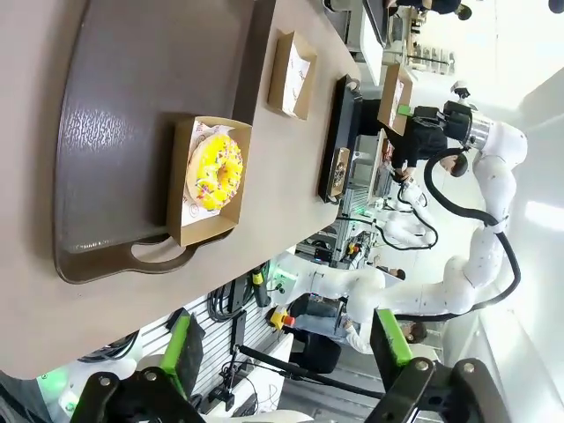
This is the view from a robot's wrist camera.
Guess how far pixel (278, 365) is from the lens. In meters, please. 0.784
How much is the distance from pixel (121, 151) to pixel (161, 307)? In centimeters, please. 21.2
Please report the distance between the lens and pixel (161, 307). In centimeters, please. 38.4
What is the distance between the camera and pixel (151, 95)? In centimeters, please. 28.8
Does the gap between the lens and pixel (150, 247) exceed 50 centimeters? no
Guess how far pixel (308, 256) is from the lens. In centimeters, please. 278.2
